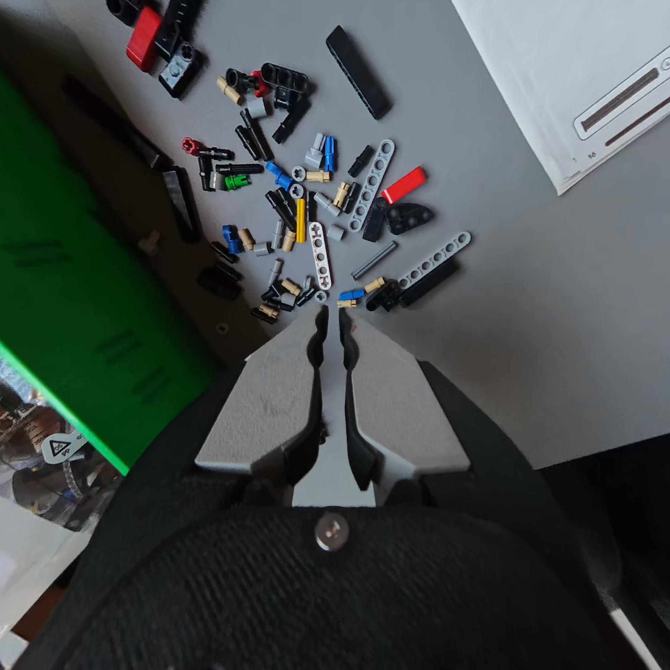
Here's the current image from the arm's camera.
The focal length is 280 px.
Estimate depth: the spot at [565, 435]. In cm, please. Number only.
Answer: 21
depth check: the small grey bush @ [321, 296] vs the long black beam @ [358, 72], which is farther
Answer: small grey bush
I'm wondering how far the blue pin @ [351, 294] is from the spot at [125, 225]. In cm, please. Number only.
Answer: 14
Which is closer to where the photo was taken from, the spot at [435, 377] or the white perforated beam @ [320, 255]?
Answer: spot at [435, 377]
